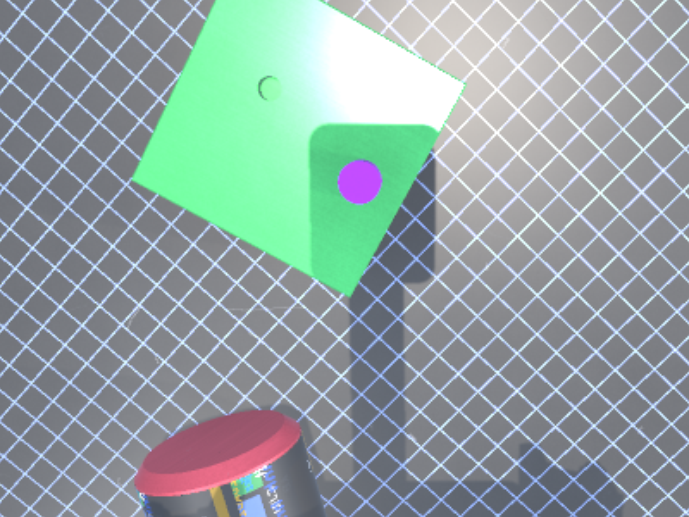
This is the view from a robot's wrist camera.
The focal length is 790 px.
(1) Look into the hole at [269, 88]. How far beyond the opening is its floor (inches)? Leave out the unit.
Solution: 0.2
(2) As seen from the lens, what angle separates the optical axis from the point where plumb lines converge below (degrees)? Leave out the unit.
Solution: 11
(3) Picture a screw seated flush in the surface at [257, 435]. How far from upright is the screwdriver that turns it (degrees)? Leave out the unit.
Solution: 90
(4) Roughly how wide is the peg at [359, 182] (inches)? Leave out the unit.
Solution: 0.4
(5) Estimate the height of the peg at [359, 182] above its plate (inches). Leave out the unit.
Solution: 0.3
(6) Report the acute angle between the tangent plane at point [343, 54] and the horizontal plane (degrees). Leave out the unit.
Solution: 0
